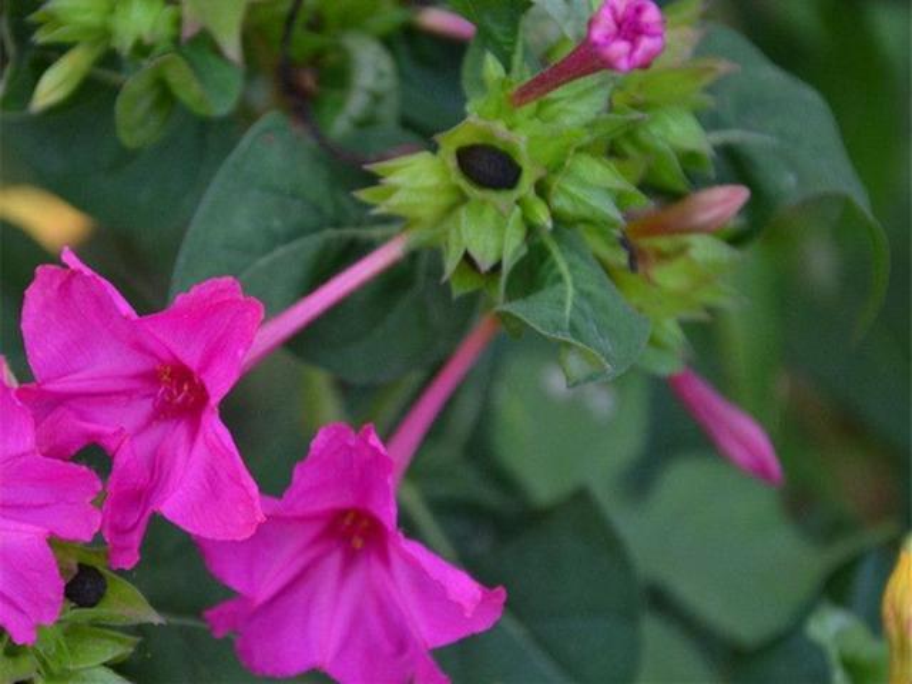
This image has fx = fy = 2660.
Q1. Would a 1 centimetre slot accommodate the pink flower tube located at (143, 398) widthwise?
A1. Nope.

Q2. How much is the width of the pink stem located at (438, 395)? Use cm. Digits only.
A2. 0.3

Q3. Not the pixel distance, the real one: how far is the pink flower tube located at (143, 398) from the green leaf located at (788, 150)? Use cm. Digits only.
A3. 9.2

